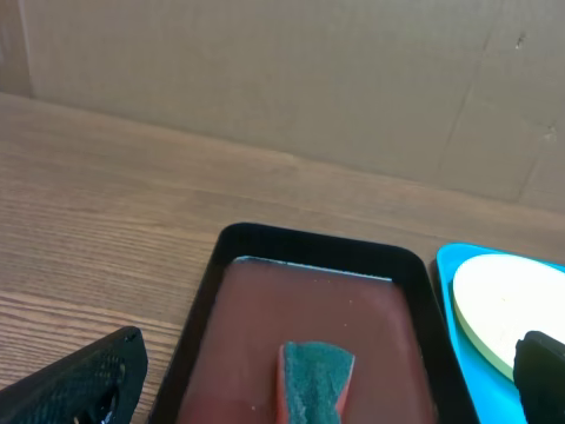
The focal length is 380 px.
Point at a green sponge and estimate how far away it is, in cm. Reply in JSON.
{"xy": [316, 377], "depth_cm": 24.7}
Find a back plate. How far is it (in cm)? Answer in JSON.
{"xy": [554, 312], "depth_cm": 38.9}
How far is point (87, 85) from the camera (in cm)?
55.1
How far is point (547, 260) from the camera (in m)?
0.493
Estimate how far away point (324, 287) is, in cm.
35.3
